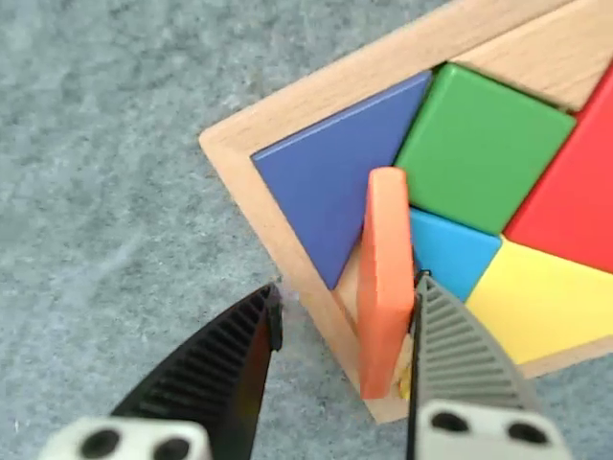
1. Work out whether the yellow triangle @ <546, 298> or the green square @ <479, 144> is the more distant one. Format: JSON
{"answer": "yellow triangle"}
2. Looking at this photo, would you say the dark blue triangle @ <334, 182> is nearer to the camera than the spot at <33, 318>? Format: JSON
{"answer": true}
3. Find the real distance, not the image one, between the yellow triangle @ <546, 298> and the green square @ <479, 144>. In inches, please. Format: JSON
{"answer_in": 2.2}
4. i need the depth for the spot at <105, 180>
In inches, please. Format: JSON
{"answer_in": 4.8}
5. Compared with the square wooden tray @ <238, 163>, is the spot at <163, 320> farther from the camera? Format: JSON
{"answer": true}
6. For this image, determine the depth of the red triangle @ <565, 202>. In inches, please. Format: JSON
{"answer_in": 4.5}
